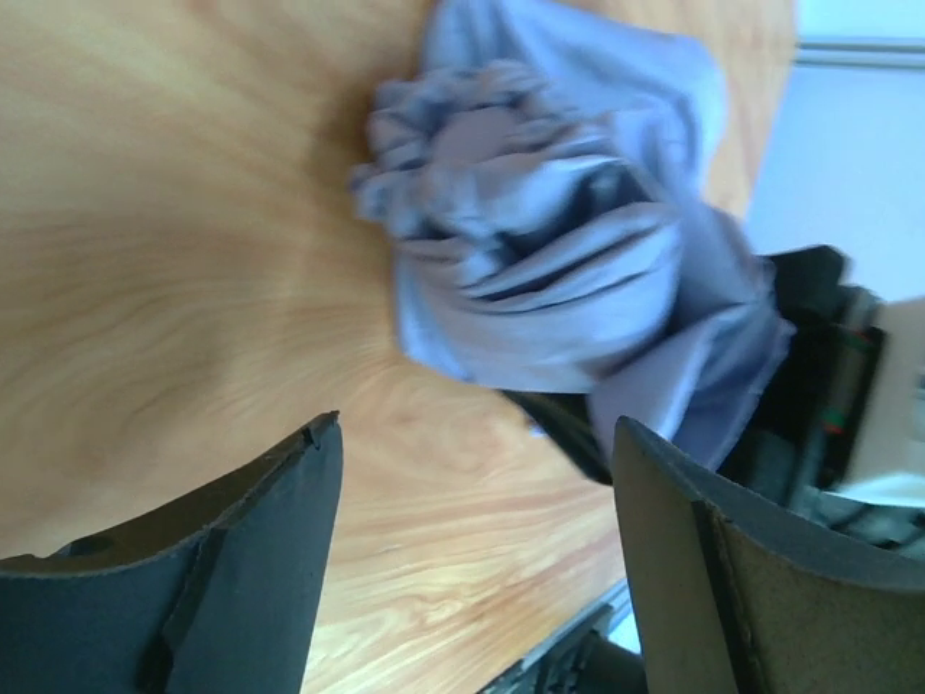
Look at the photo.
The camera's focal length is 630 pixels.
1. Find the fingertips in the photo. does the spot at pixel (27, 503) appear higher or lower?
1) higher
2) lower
2
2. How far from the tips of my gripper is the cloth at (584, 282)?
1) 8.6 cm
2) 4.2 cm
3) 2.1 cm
2
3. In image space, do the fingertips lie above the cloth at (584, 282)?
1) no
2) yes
1
